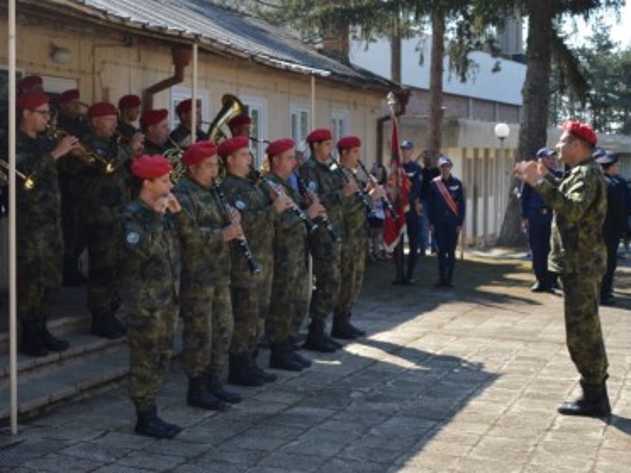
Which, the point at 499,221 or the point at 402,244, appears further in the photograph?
the point at 499,221

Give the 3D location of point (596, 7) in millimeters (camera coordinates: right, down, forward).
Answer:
(5094, -4170, 18823)

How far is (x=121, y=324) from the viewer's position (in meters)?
8.68

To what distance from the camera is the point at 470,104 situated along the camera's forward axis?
4545 cm

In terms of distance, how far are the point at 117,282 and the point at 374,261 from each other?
9379 millimetres

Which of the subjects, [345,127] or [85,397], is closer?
[85,397]

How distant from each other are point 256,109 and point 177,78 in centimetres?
356

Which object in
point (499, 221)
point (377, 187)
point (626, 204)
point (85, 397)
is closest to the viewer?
point (85, 397)

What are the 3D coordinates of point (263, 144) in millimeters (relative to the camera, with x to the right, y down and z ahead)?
(-737, -1306, 14488)

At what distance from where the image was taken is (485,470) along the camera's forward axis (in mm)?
6112

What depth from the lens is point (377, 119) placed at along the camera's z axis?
757 inches

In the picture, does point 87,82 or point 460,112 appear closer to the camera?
point 87,82

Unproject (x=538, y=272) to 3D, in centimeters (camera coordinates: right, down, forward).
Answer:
(309, 49, 1445)

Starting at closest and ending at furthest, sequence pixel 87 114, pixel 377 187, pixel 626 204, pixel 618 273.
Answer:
pixel 87 114
pixel 377 187
pixel 626 204
pixel 618 273

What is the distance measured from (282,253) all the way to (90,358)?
187cm

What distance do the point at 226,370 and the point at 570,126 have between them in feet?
11.2

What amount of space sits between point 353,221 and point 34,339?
370 cm

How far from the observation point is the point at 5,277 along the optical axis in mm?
9586

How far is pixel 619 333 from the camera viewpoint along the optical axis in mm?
11384

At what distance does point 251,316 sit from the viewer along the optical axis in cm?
799

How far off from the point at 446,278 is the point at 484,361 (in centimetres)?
540

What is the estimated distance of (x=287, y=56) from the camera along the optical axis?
47.7ft

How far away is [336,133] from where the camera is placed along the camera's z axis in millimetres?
17461
